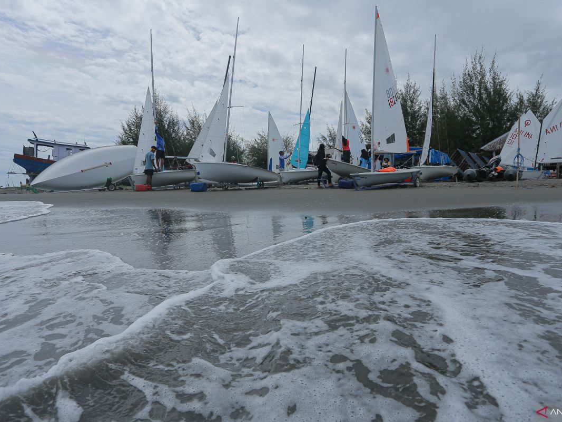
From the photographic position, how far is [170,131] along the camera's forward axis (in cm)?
3015

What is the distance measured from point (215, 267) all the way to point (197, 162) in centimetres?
1221

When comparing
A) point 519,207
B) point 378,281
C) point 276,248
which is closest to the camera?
point 378,281

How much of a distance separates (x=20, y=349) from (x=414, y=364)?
1.53 m

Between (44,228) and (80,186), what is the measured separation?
51.0 feet

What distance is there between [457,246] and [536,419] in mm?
2148

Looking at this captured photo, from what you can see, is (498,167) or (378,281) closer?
(378,281)

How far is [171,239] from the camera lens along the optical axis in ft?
11.5

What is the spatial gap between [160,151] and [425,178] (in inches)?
504

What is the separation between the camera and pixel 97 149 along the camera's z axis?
19180 mm

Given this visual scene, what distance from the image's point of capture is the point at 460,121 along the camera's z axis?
899 inches

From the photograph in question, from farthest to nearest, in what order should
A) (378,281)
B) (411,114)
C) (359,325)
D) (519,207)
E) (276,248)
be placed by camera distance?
(411,114) > (519,207) > (276,248) > (378,281) > (359,325)

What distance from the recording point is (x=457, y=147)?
75.3 feet

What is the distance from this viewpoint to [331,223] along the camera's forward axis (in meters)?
4.20

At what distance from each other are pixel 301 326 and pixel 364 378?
402 millimetres

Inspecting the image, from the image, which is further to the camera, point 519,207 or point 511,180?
point 511,180

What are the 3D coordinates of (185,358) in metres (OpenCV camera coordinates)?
(-0.35, 0.55, 1.20)

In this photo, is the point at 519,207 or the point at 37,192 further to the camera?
the point at 37,192

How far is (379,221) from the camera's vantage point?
4.26 m

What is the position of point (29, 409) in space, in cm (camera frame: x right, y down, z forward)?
(-75, 60, 99)

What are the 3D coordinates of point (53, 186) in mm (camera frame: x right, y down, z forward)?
(-12108, -1280, 17520)

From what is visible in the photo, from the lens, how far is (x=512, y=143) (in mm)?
15977

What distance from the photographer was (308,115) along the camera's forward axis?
20842 mm
